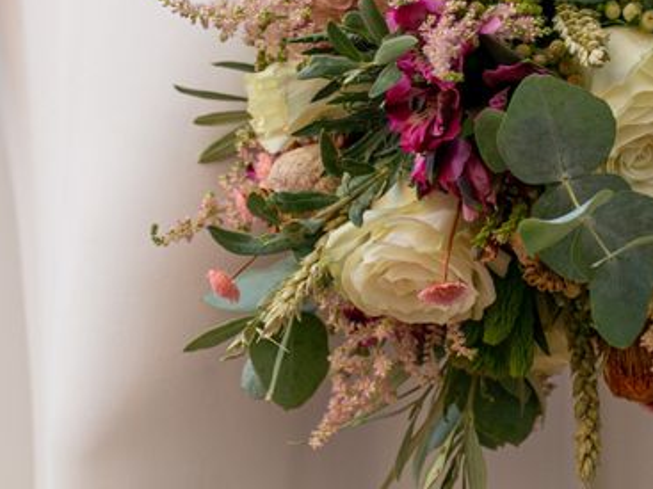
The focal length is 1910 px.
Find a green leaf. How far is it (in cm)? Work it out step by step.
Pixel: (627, 262)
Edge pixels: (612, 345), (637, 192)
Span in pixels = sqrt((637 - 612)**2 + (345 - 192)**2) = 155 px
Real span ~ 6.5 cm
Depth = focal length * real span / span in pixels = 1910 * 6.5 / 155 = 80.1 cm
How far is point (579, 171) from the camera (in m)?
0.80
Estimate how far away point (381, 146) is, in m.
0.89
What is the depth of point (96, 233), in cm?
102.6
